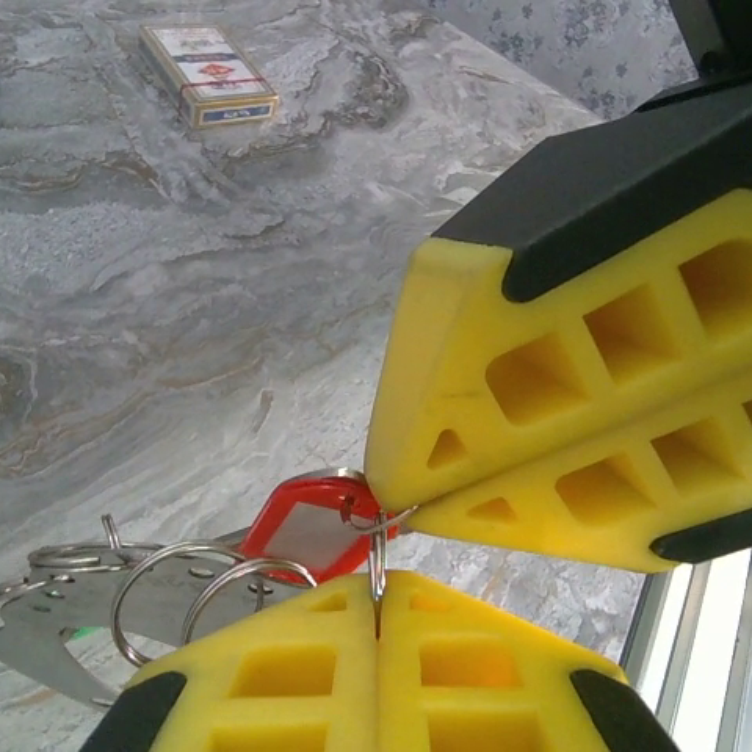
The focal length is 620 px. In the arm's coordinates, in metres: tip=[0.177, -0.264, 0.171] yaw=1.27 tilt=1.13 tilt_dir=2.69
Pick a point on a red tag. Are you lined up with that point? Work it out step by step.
Red tag: pixel (303, 528)
Where the gripper would land if lowered straight down: (240, 741)
Error right in the picture ≈ -0.010 m (as if seen from straight overhead; perspective puts the point's pixel right of the landing spot)
Error up in the picture ≈ 0.014 m
Picture right, in the arm's axes = (cos(yaw), sin(yaw)) = (cos(1.27), sin(1.27)) = (0.296, 0.955)
Picture up, in the arm's axes = (-sin(yaw), cos(yaw)) = (-0.955, 0.296)
Move = error right * picture right + error up * picture up = -0.010 * (0.296, 0.955) + 0.014 * (-0.955, 0.296) = (-0.016, -0.005) m
New position = tip + move = (0.177, -0.264) + (-0.016, -0.005) = (0.161, -0.269) m
Distance to move = sqrt((-0.016)^2 + (-0.005)^2) = 0.017 m
Lined up (within 0.02 m)? 0.017 < 0.02, so yes
